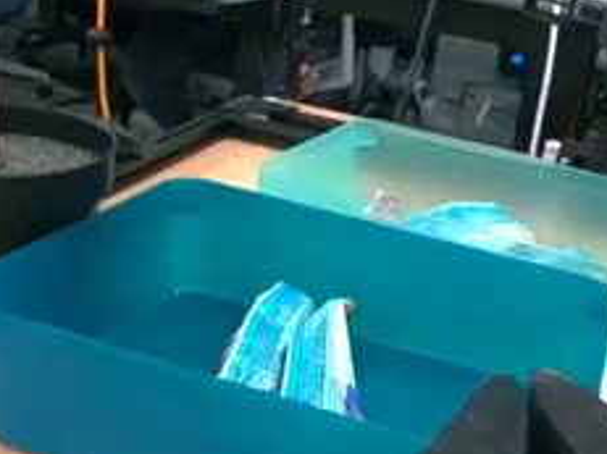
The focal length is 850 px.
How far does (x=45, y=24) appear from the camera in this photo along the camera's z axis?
321.2 centimetres

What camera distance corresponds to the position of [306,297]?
466 mm

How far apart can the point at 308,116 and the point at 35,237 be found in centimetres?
49.6

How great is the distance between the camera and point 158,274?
0.49m

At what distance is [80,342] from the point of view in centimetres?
32.9

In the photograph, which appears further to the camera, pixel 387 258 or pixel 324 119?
pixel 324 119

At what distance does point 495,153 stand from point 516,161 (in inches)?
0.80

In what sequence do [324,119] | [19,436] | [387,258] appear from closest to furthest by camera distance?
[19,436]
[387,258]
[324,119]

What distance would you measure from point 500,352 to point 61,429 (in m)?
0.23

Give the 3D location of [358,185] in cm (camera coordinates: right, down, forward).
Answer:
(4.6, -3.3, 68.3)

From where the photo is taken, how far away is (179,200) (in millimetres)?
499

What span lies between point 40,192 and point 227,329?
0.13 meters

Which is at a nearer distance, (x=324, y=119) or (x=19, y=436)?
(x=19, y=436)

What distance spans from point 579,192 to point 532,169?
0.04 meters

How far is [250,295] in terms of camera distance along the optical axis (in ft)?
1.68

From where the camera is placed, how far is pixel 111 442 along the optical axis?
1.139ft

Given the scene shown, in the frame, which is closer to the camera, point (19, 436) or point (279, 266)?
point (19, 436)

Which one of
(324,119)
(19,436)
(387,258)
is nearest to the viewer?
(19,436)

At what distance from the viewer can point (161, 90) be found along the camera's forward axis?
2.50m

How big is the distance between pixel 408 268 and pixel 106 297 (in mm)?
159

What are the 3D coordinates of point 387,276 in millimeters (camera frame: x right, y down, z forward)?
(48, 28, 475)

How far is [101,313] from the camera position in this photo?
44.8cm

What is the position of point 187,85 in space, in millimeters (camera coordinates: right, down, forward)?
(-312, -393, 2454)
